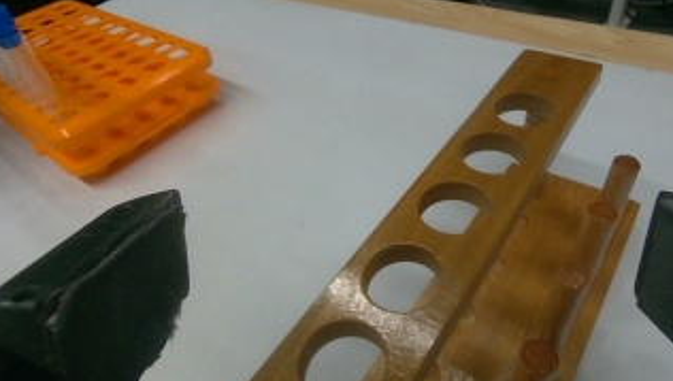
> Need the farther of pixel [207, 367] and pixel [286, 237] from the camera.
That would be pixel [286, 237].
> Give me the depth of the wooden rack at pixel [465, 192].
It's 0.15m away.
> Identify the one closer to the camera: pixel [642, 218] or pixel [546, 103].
Pixel [546, 103] is in front.
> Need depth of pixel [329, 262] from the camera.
Around 0.25m.
